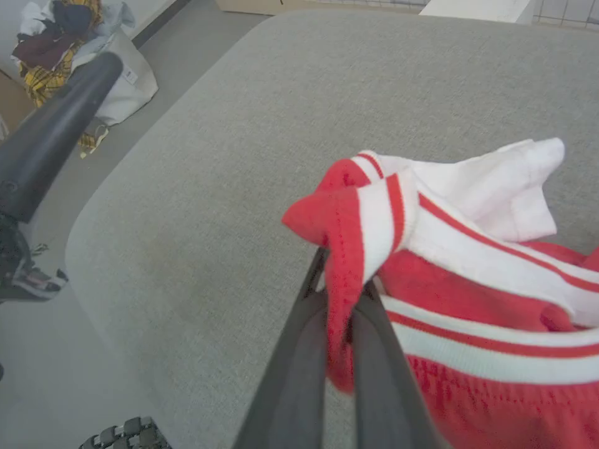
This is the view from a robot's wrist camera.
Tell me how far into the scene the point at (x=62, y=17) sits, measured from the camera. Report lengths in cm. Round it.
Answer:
About 105 cm
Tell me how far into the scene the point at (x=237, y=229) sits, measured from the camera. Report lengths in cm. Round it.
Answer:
About 28 cm
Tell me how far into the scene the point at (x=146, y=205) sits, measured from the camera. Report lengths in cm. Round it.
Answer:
About 36 cm
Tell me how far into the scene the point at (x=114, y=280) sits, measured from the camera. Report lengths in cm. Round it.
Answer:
About 33 cm
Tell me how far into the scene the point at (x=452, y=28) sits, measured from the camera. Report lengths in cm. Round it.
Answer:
About 31 cm
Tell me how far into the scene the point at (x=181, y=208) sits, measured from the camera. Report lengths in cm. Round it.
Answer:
About 33 cm
